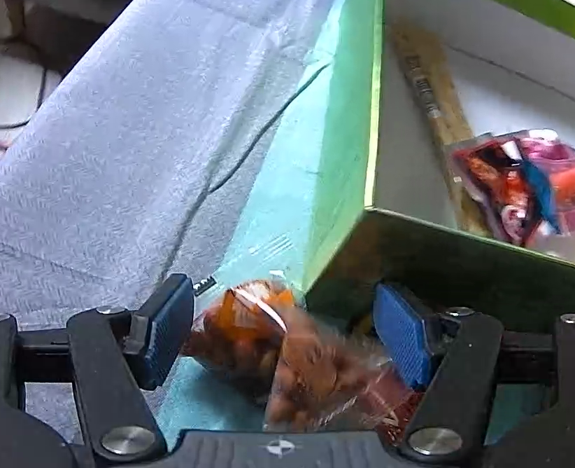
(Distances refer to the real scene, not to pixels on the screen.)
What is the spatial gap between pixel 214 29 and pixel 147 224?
0.420 feet

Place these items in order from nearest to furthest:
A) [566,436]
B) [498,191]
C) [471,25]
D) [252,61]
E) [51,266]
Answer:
[566,436], [51,266], [498,191], [252,61], [471,25]

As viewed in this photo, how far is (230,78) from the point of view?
9.89 inches

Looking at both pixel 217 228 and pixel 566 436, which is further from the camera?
pixel 217 228

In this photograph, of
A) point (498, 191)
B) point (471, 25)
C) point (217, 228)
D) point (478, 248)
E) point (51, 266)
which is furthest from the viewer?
point (471, 25)

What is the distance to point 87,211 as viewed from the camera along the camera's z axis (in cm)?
19.3

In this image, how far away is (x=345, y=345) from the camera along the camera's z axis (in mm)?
150

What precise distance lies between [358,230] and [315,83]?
0.139 metres

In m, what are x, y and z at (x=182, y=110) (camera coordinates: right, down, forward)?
(-0.048, -0.056, 0.232)

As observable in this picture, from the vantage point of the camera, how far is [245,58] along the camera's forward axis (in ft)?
0.859

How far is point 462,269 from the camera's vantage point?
159mm

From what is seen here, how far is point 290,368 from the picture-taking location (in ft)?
0.467

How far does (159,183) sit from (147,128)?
3.0cm

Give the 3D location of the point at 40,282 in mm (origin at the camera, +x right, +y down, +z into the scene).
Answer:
(-88, 19, 173)

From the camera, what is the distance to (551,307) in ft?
0.566

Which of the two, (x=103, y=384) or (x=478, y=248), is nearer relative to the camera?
(x=103, y=384)

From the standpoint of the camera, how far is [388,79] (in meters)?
0.279

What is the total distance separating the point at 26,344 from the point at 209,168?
14.1cm

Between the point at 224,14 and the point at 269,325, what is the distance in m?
0.197

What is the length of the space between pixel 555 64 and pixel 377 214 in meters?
0.251

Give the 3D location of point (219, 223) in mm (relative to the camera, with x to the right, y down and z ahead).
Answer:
(-27, -4, 206)

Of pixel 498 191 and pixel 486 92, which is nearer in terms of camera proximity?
pixel 498 191

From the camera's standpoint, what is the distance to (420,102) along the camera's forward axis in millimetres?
274
